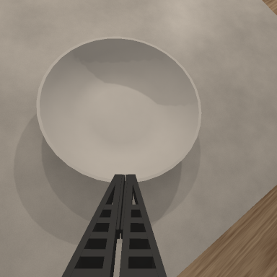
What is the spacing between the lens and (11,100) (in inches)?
10.21

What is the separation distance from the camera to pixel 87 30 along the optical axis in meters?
0.308

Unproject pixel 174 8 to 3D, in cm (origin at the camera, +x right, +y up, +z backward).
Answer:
(5.8, 20.6, -34.7)

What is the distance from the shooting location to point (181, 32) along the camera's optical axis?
13.08 inches

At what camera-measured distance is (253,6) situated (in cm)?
37.6

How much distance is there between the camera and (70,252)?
0.215 meters

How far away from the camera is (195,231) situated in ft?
0.779

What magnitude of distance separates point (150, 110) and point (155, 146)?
0.048m

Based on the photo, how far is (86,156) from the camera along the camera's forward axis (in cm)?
23.2

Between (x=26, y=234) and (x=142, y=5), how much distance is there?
34.1 cm

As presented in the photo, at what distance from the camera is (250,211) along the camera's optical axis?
253 mm

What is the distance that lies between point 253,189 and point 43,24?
0.345 meters

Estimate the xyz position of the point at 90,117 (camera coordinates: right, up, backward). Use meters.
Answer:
(-0.056, 0.025, -0.261)

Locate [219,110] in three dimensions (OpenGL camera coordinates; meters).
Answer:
(0.109, 0.037, -0.294)

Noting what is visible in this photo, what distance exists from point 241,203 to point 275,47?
263 millimetres

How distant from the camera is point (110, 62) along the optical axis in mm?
277
